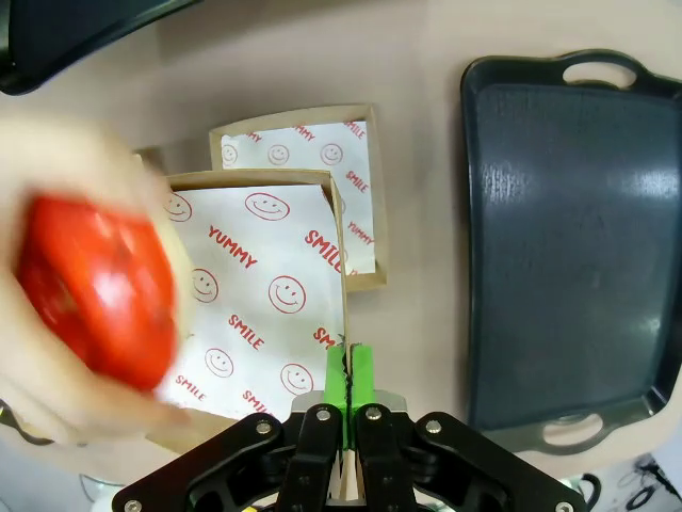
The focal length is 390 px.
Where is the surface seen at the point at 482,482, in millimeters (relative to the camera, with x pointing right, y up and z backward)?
(33, -52, -77)

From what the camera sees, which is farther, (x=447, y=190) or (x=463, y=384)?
(x=463, y=384)

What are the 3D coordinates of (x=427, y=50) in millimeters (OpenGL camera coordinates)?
(71, 177, -282)

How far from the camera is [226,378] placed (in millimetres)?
172

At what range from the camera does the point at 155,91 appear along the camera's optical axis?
0.303 m

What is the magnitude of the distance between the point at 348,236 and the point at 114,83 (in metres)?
0.274

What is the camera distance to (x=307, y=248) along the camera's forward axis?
14.6 cm

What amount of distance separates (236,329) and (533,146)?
27.9 cm

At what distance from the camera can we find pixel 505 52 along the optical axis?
10.89 inches

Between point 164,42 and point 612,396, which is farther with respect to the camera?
point 612,396

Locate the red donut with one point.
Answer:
(97, 288)

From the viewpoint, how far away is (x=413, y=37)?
11.01 inches

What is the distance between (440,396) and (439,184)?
0.705 feet

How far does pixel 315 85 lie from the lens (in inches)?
11.70

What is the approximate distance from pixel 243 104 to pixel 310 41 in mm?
78

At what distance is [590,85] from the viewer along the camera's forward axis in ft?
0.892

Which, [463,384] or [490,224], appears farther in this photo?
[463,384]

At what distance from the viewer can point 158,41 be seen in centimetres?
28.9
